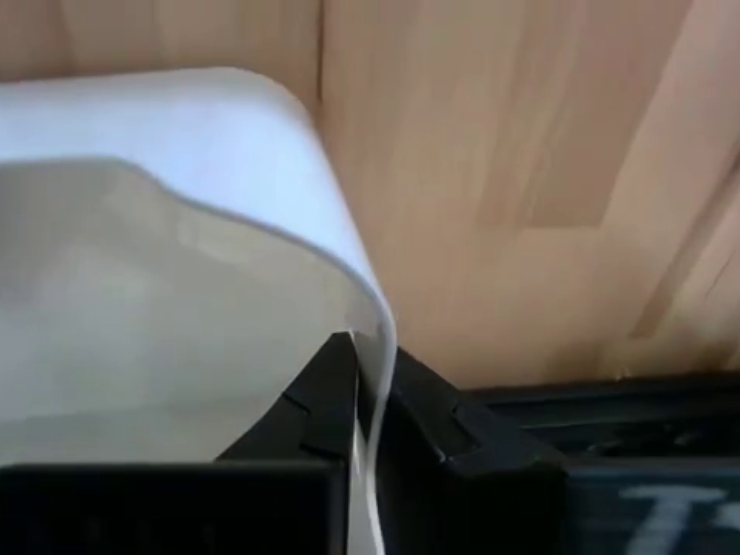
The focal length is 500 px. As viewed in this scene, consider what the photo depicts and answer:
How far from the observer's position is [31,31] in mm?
109

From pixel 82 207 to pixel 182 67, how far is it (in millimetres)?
47

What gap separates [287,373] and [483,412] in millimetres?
114

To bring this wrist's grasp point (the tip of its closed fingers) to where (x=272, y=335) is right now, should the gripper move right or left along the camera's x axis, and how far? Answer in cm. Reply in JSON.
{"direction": "left", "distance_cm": 3.2}

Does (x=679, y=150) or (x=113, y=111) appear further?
(x=679, y=150)

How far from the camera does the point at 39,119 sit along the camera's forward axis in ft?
0.323

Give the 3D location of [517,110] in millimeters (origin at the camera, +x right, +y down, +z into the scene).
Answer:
(41, -47, 144)

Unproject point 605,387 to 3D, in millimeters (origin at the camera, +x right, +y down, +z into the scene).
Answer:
(100, 47, 226)

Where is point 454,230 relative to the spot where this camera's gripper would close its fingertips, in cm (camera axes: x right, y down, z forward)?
(2.7, -3.4, 5.7)

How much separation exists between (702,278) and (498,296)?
3.07 inches

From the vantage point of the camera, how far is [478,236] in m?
0.170

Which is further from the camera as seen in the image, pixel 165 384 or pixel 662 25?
pixel 165 384

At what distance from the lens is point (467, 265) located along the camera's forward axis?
0.581ft

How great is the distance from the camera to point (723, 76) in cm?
14.9

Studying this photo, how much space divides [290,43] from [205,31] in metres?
0.020

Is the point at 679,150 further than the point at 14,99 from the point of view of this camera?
Yes

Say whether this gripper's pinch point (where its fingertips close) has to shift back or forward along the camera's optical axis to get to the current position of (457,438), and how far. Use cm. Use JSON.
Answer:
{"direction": "back", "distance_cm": 4.5}

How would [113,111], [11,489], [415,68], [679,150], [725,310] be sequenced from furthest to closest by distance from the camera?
[725,310]
[679,150]
[415,68]
[113,111]
[11,489]

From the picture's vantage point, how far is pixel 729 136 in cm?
16.2

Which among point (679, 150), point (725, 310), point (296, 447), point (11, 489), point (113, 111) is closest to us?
point (11, 489)

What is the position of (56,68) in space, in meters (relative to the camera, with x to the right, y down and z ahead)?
(-0.077, -0.051, 0.115)

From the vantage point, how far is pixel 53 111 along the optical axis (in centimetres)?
10.1

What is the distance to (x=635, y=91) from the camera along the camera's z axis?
147 mm

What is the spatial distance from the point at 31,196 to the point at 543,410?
199mm

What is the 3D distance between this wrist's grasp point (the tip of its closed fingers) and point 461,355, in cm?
10.3

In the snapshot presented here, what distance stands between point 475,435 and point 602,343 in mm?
169

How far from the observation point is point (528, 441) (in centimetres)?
6.6
